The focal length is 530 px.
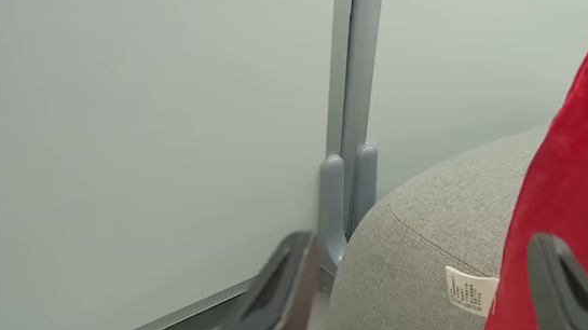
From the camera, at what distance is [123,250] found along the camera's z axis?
629mm

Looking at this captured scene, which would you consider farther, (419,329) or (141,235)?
(141,235)

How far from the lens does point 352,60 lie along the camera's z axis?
2.430 ft

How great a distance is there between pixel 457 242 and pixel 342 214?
1.310 ft

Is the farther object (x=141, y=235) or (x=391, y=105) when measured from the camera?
(x=391, y=105)

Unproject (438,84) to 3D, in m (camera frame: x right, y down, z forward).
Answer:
(0.242, -0.137, 0.865)

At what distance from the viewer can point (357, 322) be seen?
1.557ft

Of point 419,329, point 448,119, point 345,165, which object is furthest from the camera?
point 448,119

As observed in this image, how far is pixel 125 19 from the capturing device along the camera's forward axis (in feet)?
1.775

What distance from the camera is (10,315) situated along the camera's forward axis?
0.576 m

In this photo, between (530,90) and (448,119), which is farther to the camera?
(530,90)

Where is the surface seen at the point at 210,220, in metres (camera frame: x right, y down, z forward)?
(-0.100, 0.071, 0.689)

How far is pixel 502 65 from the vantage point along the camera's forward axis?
961 mm

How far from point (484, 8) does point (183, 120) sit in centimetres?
54.6

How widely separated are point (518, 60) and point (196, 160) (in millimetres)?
678

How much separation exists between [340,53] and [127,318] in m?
0.429

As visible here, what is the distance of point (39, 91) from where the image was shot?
520 millimetres

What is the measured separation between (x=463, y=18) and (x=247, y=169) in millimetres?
439

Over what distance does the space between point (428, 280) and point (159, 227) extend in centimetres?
35.2

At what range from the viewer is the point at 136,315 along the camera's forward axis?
672 mm

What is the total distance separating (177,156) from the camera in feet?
2.056

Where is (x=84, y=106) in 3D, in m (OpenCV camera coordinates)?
(-0.192, -0.054, 0.549)

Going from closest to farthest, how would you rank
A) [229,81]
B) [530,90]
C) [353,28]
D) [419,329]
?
[419,329], [229,81], [353,28], [530,90]
